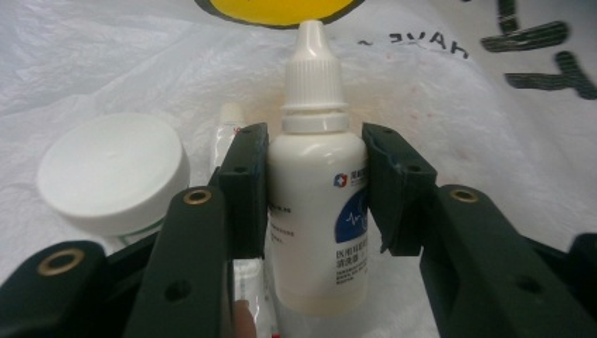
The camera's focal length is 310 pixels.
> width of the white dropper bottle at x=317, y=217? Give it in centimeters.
3.1 cm
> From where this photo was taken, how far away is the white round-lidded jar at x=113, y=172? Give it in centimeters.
8.9 cm
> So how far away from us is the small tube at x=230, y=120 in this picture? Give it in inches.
6.1 in
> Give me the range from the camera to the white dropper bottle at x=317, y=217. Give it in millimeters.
94 mm
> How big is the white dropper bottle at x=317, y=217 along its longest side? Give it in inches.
3.9 in
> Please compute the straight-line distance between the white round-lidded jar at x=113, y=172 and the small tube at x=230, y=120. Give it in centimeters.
7.4 cm
